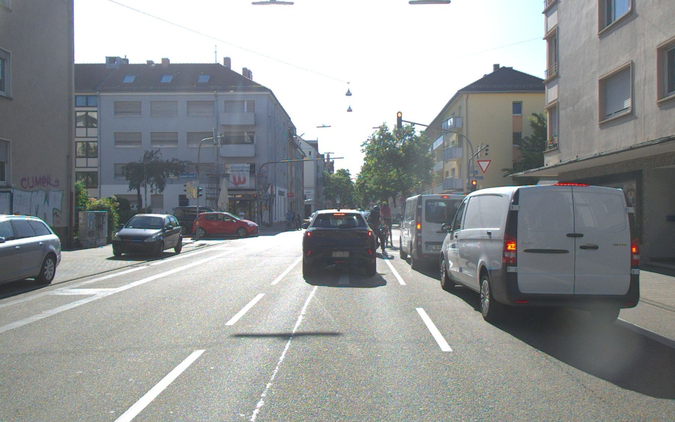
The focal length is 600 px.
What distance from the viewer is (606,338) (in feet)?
24.3

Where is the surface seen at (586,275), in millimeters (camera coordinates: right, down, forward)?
(3215, 794, 7635)

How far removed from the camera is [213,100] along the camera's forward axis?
2228 inches

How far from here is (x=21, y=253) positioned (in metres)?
12.0

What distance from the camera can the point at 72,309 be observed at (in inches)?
373

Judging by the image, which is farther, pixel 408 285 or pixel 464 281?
pixel 408 285

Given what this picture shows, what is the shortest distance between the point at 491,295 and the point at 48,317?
6.63 m

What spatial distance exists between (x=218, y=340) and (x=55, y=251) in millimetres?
8313

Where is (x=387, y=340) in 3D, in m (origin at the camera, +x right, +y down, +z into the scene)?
(0.60, 1.48, 7.14)

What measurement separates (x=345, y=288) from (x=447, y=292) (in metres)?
1.98

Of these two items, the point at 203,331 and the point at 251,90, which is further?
the point at 251,90

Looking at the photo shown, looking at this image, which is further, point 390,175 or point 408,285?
point 390,175

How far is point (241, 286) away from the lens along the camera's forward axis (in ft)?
40.5

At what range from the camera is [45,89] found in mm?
21743

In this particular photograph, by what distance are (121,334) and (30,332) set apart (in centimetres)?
129

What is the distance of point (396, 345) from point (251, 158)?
167ft

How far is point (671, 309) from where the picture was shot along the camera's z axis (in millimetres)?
9718

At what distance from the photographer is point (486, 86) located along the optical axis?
5574 cm

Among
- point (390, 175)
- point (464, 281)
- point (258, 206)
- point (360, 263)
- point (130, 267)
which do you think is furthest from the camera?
point (390, 175)

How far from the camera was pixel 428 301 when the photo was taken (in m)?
10.1

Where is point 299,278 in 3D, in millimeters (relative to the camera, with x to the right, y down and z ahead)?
(-868, 1465, 13626)

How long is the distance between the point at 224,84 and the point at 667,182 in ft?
155

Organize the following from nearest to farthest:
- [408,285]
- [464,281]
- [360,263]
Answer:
[464,281] < [408,285] < [360,263]
